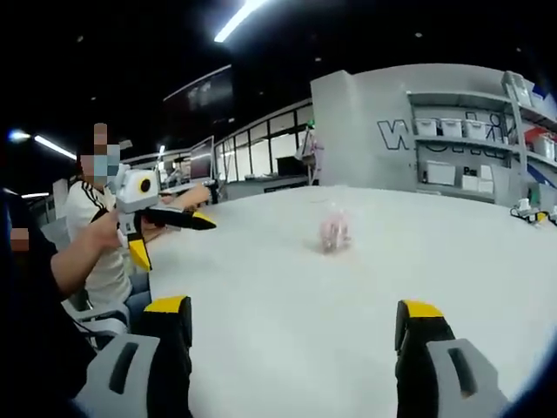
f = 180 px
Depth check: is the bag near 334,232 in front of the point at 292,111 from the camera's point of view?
yep
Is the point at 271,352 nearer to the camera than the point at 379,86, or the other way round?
the point at 271,352
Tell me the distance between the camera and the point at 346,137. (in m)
~2.47 metres
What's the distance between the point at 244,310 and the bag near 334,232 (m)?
~0.19 metres
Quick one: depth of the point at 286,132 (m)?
~3.97 metres
